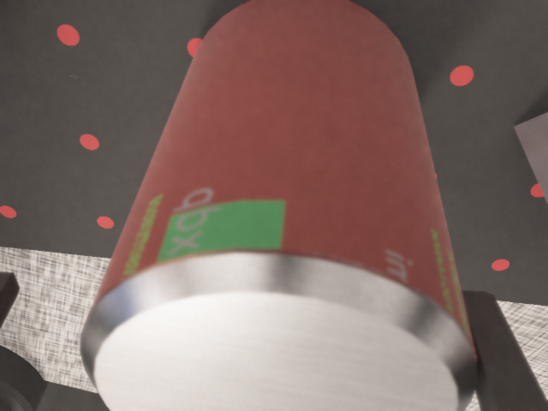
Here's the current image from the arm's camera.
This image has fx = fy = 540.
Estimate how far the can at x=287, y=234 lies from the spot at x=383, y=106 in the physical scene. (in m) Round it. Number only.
0.05
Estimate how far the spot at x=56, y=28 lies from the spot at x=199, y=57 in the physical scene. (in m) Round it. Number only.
0.06
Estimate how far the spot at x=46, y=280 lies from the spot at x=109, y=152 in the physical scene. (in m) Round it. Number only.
0.09
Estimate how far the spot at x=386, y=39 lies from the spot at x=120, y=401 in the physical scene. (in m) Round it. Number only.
0.11
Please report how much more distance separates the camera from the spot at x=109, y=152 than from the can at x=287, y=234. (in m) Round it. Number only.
0.12
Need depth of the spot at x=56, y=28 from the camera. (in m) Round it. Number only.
0.17
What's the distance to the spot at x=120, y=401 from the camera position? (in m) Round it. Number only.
0.10
